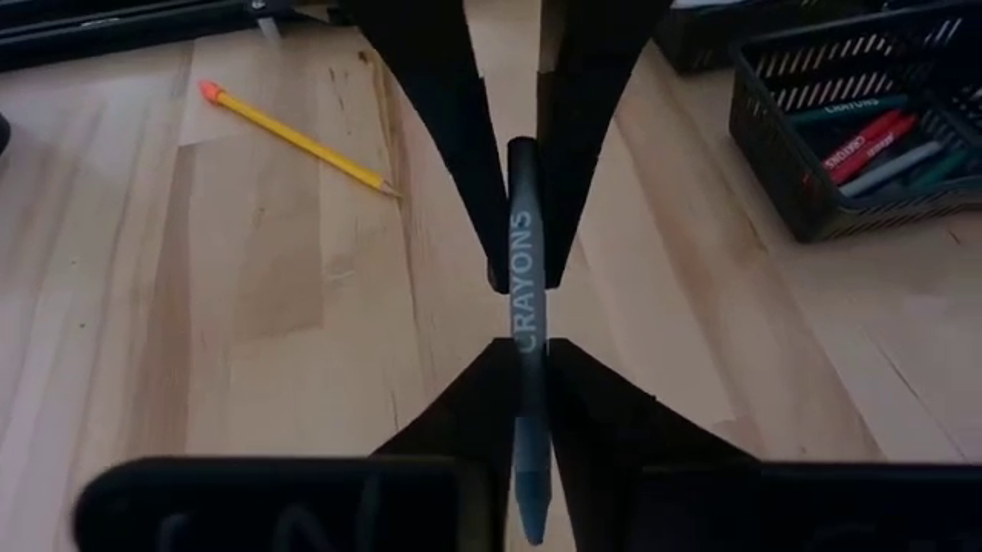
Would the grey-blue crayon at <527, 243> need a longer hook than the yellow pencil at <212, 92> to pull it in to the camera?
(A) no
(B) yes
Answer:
(A)
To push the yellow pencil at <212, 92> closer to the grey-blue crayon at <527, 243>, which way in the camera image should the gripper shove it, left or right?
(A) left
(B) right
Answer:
(B)
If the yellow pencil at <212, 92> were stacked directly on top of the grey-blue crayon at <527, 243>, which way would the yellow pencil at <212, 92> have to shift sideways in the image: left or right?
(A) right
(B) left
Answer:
(A)
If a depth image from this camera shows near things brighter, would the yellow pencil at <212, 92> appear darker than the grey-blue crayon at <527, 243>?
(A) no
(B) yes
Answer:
(B)
